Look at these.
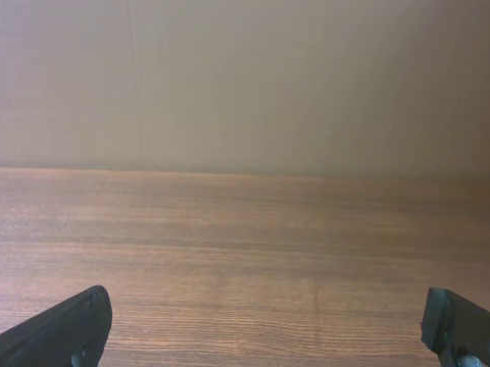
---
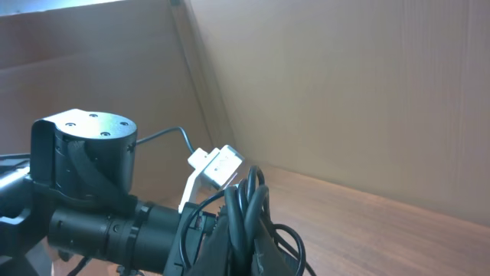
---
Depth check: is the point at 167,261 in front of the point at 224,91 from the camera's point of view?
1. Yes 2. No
1
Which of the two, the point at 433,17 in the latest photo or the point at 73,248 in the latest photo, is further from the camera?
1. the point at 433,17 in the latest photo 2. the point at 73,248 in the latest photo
1
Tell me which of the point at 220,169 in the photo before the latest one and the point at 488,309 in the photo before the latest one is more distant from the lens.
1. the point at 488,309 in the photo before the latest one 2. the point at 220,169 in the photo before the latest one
2
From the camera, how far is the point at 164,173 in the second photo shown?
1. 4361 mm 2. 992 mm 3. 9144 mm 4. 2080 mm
2
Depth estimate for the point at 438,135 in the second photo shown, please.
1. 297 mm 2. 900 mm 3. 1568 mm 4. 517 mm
4
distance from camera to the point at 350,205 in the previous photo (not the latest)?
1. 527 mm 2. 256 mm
1
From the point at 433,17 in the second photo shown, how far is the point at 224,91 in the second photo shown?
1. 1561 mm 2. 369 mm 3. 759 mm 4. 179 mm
3
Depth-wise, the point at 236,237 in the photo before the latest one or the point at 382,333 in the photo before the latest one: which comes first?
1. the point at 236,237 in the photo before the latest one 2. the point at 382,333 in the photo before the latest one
2
